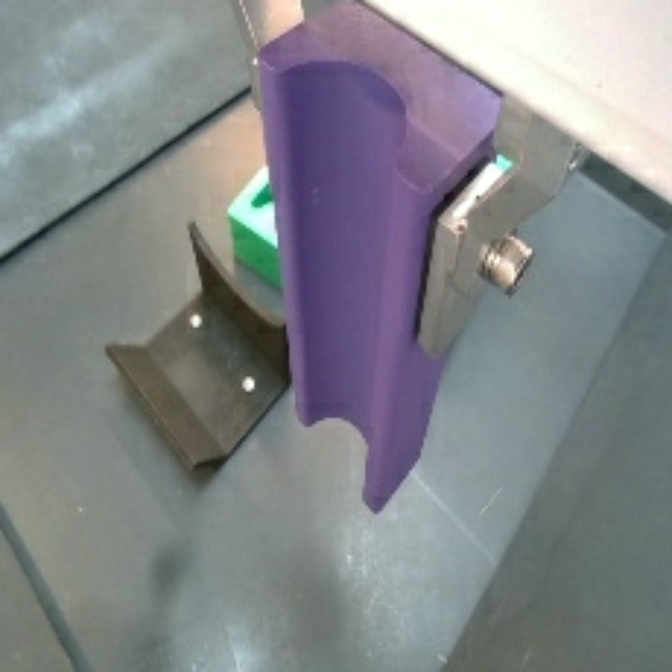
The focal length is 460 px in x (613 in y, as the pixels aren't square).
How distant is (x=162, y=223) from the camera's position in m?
0.501

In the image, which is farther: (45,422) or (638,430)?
(45,422)

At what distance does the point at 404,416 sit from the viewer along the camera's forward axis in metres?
0.168

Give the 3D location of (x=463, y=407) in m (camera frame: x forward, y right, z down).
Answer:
(0.418, 0.117, 0.049)

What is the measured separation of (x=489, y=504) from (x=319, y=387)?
23.4cm

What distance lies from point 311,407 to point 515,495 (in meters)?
0.245

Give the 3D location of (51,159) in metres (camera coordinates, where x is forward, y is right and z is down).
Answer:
(0.487, -0.305, -0.142)

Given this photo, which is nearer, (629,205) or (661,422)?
(661,422)

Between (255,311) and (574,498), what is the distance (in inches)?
10.97

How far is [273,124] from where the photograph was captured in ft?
0.434

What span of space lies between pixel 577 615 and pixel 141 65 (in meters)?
0.590

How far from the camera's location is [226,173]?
0.539 m

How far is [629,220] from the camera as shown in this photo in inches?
20.99

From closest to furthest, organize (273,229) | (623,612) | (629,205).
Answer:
(623,612)
(273,229)
(629,205)

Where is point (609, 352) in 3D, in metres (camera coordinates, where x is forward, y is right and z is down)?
(0.442, 0.269, 0.012)

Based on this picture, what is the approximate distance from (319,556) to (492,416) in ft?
0.597

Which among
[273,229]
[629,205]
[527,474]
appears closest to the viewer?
[527,474]

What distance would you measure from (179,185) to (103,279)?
0.121 meters

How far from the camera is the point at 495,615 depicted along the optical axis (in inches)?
12.74

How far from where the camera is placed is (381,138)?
129 millimetres

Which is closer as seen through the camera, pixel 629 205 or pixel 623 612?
pixel 623 612

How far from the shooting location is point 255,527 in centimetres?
36.5

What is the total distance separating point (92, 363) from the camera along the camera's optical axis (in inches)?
16.65
